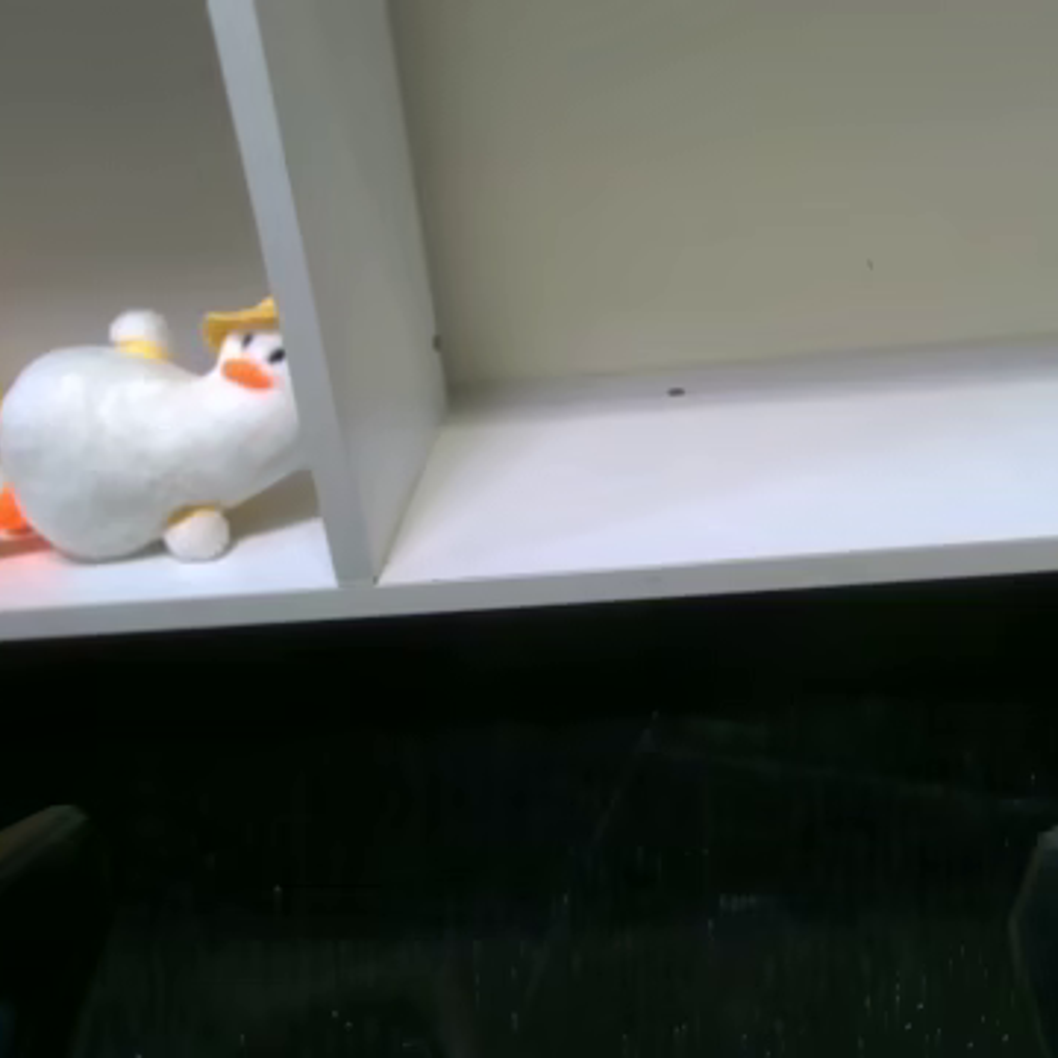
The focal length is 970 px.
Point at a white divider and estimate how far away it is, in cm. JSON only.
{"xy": [310, 63], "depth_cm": 29.0}
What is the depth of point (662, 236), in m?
0.45
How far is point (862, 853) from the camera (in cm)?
31.1
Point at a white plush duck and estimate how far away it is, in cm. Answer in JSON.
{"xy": [145, 445], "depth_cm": 32.3}
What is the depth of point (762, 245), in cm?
45.1
